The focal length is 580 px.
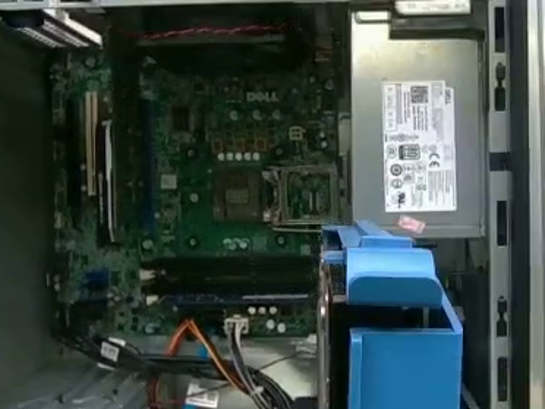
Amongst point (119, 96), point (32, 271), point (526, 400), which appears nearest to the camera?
point (526, 400)

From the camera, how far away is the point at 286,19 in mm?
364

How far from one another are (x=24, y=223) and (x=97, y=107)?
110 millimetres

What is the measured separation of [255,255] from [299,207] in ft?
0.182

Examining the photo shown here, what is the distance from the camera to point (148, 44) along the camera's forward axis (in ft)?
1.233

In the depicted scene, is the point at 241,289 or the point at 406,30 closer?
the point at 406,30

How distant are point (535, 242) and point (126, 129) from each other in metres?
0.353

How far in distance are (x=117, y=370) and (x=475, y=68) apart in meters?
0.341

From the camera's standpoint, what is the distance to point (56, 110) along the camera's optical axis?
0.514m

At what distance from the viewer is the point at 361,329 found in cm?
10.3

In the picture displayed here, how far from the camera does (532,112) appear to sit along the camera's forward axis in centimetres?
48.6

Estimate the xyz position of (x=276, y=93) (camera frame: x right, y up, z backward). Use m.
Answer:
(0.004, 0.093, -0.490)

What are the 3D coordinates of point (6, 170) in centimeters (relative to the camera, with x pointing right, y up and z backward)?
(-18.7, 2.4, -43.1)

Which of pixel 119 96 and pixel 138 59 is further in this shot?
pixel 138 59

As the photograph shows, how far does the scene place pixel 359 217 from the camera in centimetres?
34.5

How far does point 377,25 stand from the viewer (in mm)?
341

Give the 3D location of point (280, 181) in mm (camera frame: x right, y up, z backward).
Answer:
(8, 20, -486)

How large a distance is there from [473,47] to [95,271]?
13.84 inches

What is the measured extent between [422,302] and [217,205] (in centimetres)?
40.3

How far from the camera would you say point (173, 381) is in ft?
1.530

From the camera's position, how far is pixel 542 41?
1.583 ft

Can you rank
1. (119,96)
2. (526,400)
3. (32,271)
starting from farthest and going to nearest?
1. (32,271)
2. (119,96)
3. (526,400)
